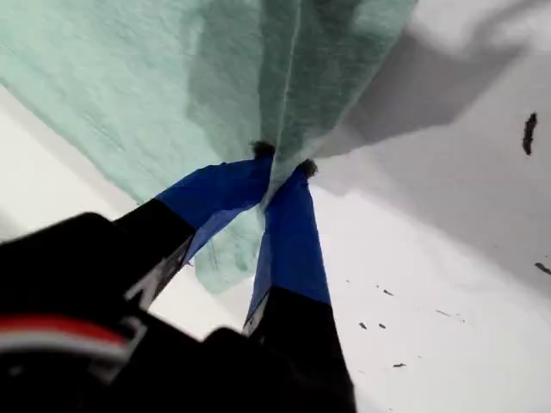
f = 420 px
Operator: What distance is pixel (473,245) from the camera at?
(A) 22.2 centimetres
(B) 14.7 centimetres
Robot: (B)
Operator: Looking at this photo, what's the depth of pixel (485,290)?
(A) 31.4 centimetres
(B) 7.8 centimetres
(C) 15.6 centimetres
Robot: (C)
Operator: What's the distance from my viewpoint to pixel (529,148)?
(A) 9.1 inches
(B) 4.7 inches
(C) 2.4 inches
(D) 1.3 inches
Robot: (B)
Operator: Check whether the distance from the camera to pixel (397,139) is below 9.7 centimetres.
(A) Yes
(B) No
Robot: (B)
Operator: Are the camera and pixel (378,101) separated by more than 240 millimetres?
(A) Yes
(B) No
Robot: (B)
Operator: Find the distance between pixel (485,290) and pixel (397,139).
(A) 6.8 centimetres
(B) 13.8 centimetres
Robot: (A)
